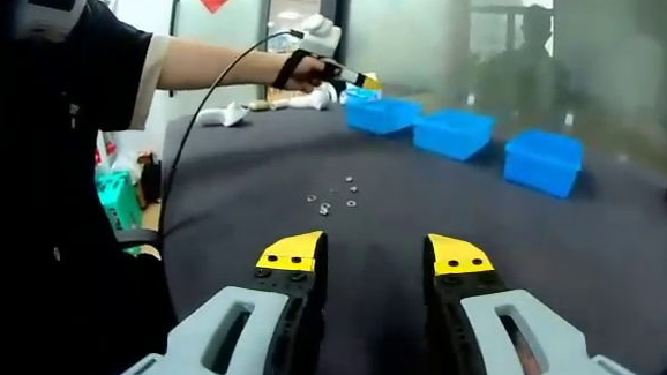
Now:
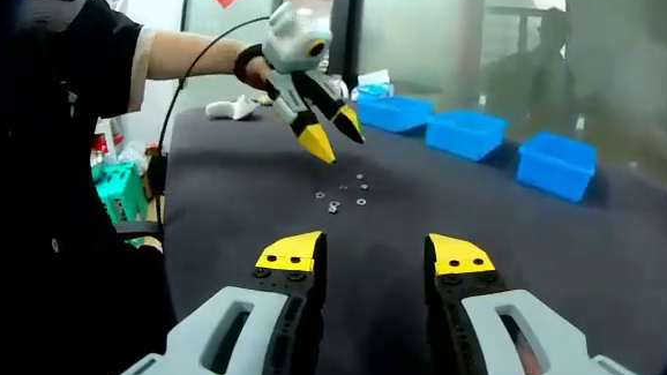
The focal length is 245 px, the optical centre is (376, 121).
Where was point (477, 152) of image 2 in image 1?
[464, 152]
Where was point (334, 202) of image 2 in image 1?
[324, 204]
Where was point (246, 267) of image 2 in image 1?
[246, 268]
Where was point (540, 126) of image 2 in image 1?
[528, 123]
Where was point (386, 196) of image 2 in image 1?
[376, 197]
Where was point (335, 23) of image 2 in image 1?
hidden
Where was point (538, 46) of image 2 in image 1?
[523, 44]
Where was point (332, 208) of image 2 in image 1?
[323, 210]
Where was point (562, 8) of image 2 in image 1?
[547, 5]
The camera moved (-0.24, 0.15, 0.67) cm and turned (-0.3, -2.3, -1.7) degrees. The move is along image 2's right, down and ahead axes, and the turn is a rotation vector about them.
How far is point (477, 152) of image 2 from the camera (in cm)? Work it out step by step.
Match in image 1: (464, 152)
Lens distortion: small
Without the rotation = (464, 152) rotated by (0.3, 2.3, 1.7) degrees = (474, 154)
Disparity in x = 474 - 477 = -3 px, too small to triangulate
Estimated depth ~ 37.4 cm
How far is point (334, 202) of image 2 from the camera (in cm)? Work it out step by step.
Match in image 1: (324, 204)
Lens distortion: small
Without the rotation = (324, 204) rotated by (0.3, 2.3, 1.7) degrees = (332, 201)
Disparity in x = 332 - 334 = -2 px, too small to triangulate
Estimated depth ~ 24.4 cm
